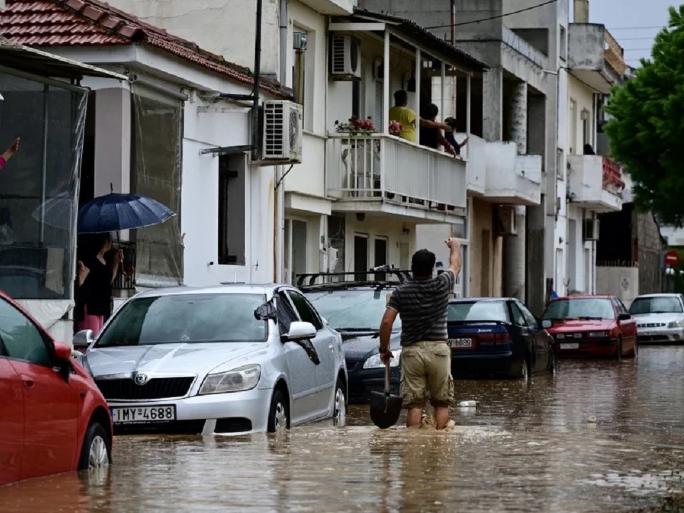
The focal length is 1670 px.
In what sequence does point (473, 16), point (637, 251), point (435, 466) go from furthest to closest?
point (637, 251)
point (473, 16)
point (435, 466)

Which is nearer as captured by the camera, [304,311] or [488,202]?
[304,311]

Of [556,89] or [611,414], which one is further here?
[556,89]

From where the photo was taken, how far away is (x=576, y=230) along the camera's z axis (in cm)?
5760

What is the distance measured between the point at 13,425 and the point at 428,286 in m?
5.77

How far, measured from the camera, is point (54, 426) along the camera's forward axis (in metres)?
10.2

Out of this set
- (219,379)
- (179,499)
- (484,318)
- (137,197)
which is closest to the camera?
(179,499)

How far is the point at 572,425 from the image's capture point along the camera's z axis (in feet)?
56.1

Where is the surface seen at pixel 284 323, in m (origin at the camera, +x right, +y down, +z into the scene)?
(-0.53, 0.62, 15.37)

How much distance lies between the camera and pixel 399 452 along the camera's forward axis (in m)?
12.5

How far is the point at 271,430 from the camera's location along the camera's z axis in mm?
14045

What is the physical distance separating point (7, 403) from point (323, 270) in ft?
70.8

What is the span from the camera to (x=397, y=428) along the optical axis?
15.5 m

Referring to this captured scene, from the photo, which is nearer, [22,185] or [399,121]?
[22,185]

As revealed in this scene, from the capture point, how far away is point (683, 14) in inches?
1345

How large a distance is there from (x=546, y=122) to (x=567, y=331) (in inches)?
697

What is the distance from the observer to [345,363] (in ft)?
58.5

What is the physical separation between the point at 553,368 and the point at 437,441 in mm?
14734

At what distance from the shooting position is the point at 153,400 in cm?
1350

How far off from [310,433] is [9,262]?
4.07m

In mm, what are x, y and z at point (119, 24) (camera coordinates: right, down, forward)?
(-2827, -2942, 21145)

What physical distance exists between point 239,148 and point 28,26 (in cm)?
441

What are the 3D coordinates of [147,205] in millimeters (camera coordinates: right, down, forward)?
(-2333, -618, 19991)
